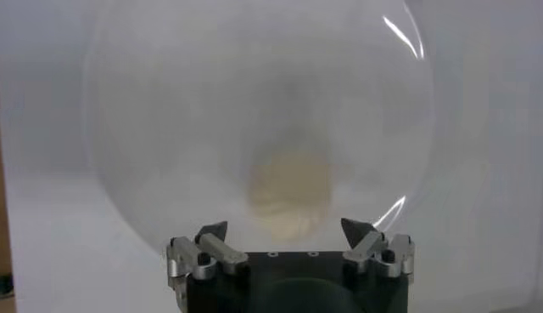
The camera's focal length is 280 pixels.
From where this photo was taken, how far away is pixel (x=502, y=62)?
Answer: roughly 316 millimetres
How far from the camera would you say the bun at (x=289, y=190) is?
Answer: roughly 273 millimetres
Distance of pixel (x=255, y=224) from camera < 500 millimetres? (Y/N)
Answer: Y
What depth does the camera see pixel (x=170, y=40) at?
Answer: roughly 232 millimetres
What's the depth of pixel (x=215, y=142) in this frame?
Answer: roughly 253 millimetres
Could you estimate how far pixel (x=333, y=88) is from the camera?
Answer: roughly 272 millimetres
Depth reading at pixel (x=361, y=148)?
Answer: roughly 285 millimetres
